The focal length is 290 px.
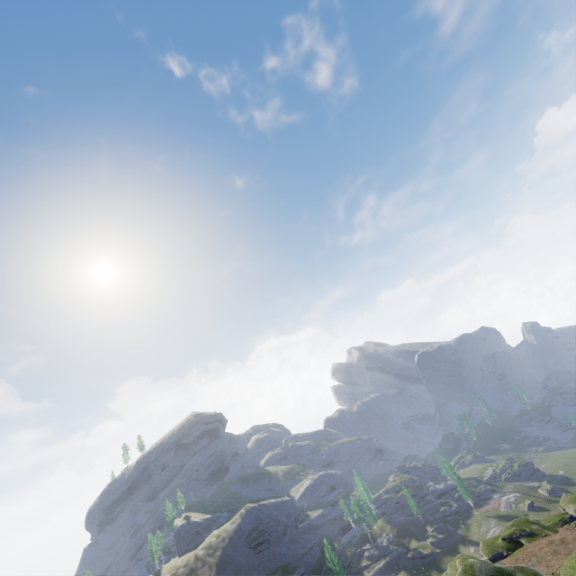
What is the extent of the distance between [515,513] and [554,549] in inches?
2297

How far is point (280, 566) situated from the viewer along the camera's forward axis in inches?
3135

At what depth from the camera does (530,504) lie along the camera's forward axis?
7869cm

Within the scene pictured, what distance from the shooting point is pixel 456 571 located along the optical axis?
42000mm

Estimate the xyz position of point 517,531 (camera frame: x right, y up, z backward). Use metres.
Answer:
(33.78, -35.77, -42.31)

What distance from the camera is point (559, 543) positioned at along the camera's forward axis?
124ft

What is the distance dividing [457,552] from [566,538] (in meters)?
54.0

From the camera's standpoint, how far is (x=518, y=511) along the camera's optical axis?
261ft

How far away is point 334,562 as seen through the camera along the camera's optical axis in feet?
257

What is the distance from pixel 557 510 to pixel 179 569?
10167 cm

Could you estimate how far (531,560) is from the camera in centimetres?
3691

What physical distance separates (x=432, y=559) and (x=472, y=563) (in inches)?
2797

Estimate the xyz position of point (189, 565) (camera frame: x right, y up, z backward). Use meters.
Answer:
(-27.20, -76.64, -79.50)

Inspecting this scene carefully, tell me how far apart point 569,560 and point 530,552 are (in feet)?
70.9

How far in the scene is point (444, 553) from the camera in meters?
77.9

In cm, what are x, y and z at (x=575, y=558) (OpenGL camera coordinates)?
(2315, -2177, -2319)

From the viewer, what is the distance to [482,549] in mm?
42625
